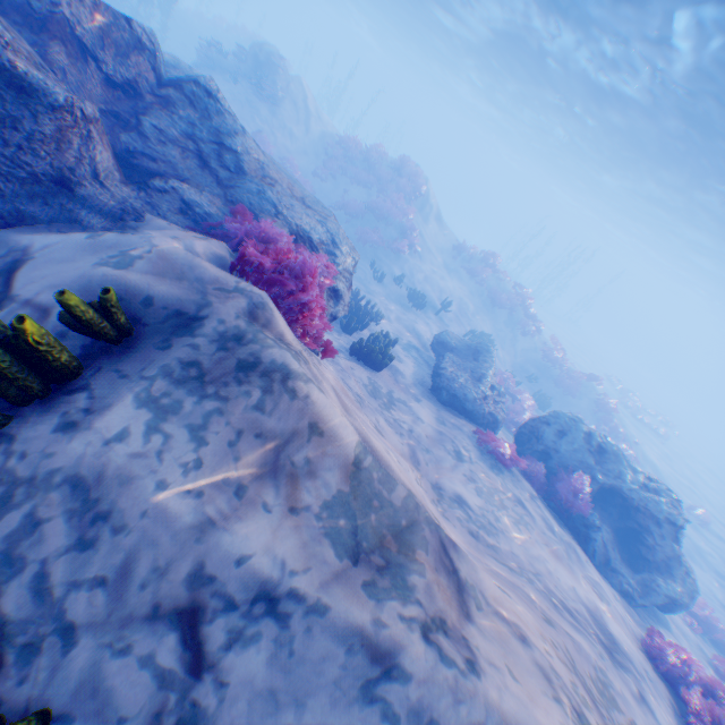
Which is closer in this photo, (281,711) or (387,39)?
(281,711)

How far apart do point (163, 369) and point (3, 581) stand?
1.71 metres

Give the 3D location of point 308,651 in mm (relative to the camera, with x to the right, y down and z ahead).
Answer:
(-363, 1954, 2447)

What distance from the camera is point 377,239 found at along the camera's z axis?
19.8 metres

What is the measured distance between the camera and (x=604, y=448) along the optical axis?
10.6 meters

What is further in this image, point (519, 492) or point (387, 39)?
point (387, 39)

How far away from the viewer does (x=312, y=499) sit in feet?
10.1

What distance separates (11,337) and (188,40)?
38.9 metres

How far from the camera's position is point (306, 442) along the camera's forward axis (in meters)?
3.28

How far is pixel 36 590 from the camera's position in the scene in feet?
8.01

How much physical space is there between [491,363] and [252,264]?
1079 centimetres

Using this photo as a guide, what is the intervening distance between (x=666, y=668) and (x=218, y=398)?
8.92 metres

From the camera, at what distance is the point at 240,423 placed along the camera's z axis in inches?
119

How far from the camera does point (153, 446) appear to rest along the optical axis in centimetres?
275

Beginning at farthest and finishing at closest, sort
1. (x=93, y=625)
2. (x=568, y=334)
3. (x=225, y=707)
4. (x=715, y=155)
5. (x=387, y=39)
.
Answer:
(x=387, y=39) > (x=568, y=334) > (x=715, y=155) > (x=93, y=625) > (x=225, y=707)

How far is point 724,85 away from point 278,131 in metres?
19.3

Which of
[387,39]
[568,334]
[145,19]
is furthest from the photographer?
[387,39]

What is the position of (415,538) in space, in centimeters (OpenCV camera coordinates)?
(49, 162, 334)

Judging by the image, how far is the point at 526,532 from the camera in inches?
282

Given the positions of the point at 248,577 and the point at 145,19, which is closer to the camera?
the point at 248,577

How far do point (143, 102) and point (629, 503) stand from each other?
14609 mm

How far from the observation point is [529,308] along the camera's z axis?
2347 cm

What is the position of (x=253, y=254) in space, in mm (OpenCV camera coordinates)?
(-1352, -1338, 4484)
